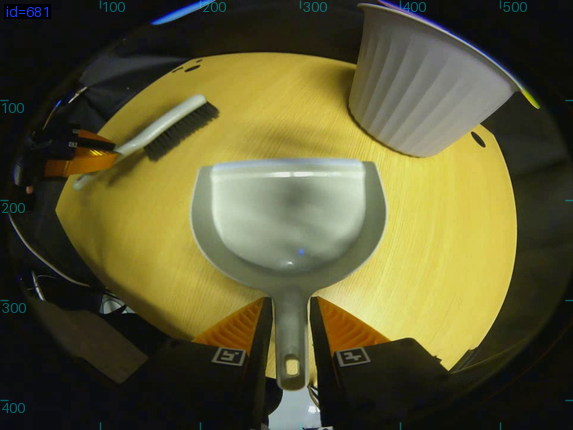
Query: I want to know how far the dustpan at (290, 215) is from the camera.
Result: The estimated depth of the dustpan at (290, 215) from the camera is 189 mm.
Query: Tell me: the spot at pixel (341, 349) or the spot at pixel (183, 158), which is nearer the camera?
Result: Between the spot at pixel (341, 349) and the spot at pixel (183, 158), the one more in the foreground is the spot at pixel (341, 349).
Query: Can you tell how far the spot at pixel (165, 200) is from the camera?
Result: From the look of it, the spot at pixel (165, 200) is 214 mm from the camera.
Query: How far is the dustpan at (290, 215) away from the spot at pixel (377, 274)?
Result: The dustpan at (290, 215) and the spot at pixel (377, 274) are 118 mm apart.
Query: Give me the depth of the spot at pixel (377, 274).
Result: The distance from the camera to the spot at pixel (377, 274) is 179 mm.
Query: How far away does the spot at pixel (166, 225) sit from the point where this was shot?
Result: The spot at pixel (166, 225) has a depth from the camera of 205 mm.
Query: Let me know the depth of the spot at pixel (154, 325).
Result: The image puts the spot at pixel (154, 325) at a depth of 166 mm.
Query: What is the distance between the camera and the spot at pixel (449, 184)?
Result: The depth of the spot at pixel (449, 184) is 205 mm.
